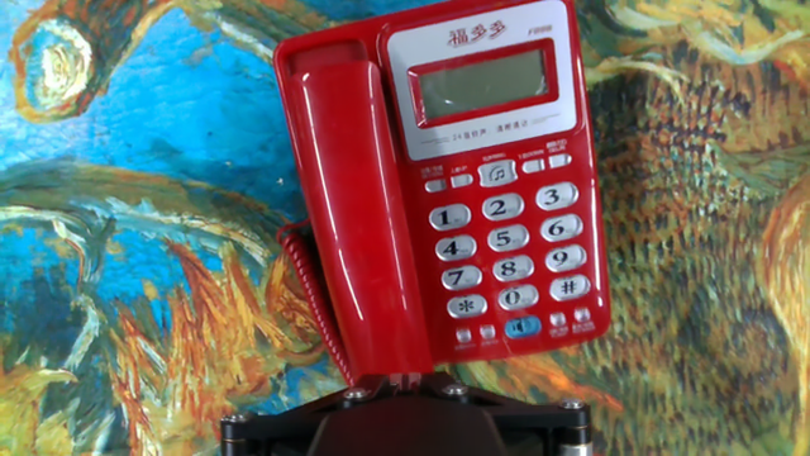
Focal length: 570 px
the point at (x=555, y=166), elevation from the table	4.6 cm
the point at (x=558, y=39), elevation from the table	6.0 cm
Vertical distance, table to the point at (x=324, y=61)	5.3 cm
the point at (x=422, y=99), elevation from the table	5.6 cm
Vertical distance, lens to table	36.4 cm
